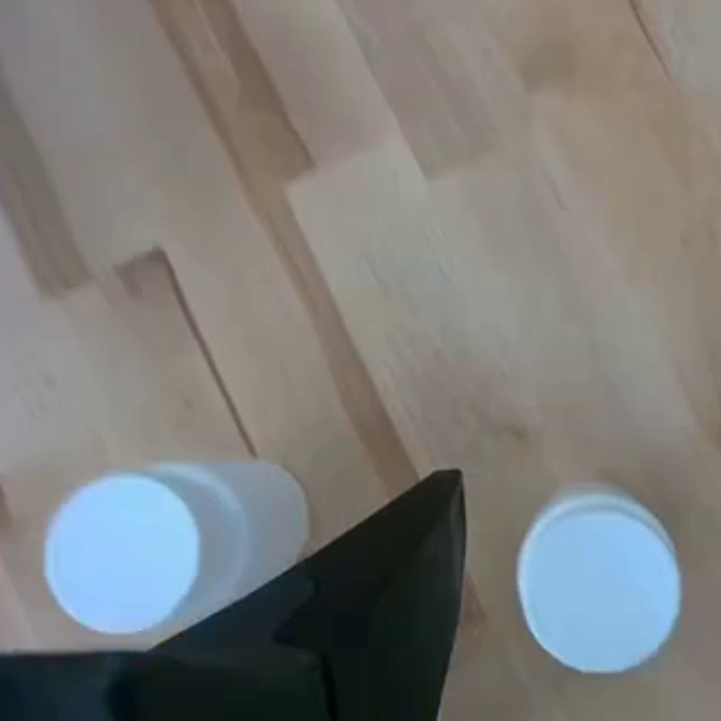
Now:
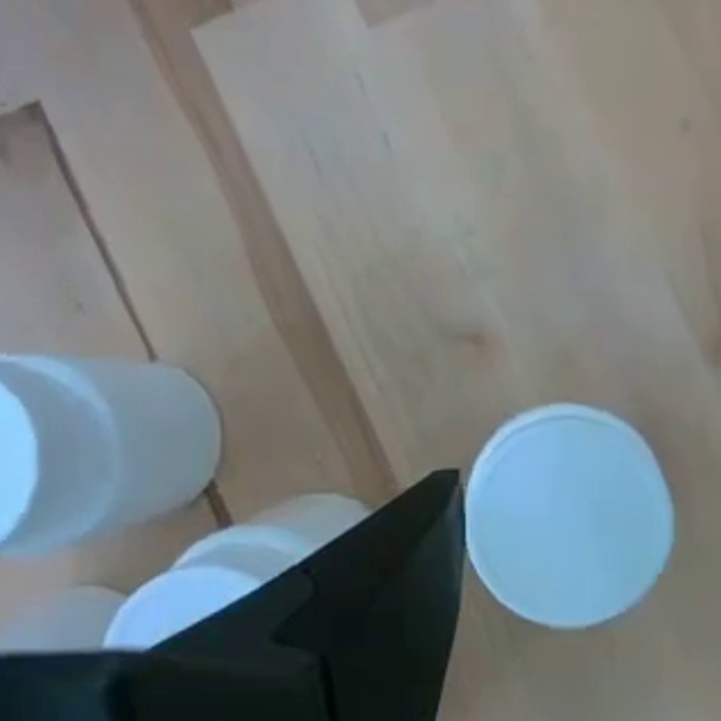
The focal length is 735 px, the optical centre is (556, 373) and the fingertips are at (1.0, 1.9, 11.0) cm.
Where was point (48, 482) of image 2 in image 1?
[203, 569]
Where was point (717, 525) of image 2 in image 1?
out of view
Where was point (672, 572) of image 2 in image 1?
[685, 628]
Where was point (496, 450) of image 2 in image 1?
[545, 536]
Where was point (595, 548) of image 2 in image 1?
[623, 607]
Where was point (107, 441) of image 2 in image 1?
[238, 532]
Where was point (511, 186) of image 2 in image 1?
[545, 305]
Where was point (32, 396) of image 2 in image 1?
[195, 503]
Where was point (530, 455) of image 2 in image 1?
[571, 538]
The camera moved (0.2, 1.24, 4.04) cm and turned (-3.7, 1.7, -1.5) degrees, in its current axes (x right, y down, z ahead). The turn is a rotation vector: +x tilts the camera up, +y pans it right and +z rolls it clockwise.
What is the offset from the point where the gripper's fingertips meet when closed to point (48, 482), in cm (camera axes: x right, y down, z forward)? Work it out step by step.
In image 1: (203, 569)
Lens distortion: small
With the camera's turn undone = (203, 569) rotated by (3.7, -1.7, 1.5) degrees = (177, 512)
Parallax in x = 177 - 48 = 129 px
Pixels from centre = 177 - 556 = -379 px
Depth = (focal length * move right - pixels from centre * move ahead) / parallax = (735 * 0.2 - (-379) * 4.04) / 129 = (147 - (-1531.16)) / 129 = 1678.16 / 129 = 13.0 cm
Right of the camera = (x - centre x) * depth / focal length = (48 - 556) * 13.0 / 735 = -9.0 cm
Down from the camera = (y - centre y) * depth / focal length = (482 - 373) * 13.0 / 735 = 1.9 cm
From the fingertips = (right, down, depth) - fingertips = (-9.0, 1.9, 13.0) - (1.0, 1.9, 11.0) = (-10.0, 0.0, 2.0) cm
Between the fingers? no
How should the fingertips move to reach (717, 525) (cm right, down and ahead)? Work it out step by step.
In image 1: out of view, so can't triangulate
Depth ≈ 19.5 cm
Right of the camera = (x - centre x) * depth / focal length = (717 - 556) * 19.5 / 735 = 4.3 cm
Down from the camera = (y - centre y) * depth / focal length = (525 - 373) * 19.5 / 735 = 4.0 cm
From the fingertips = (right, down, depth) - fingertips = (4.3, 4.0, 19.5) - (1.0, 1.9, 11.0) = (3.3, 2.1, 8.5) cm
Between the fingers? no
